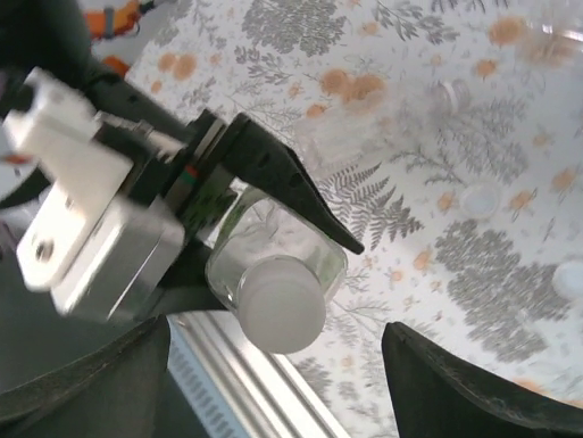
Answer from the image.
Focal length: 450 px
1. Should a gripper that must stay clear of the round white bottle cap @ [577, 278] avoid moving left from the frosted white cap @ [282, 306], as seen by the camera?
no
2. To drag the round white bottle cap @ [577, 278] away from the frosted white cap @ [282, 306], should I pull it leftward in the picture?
no
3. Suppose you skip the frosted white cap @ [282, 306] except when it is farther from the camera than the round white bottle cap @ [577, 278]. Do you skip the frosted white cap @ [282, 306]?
yes
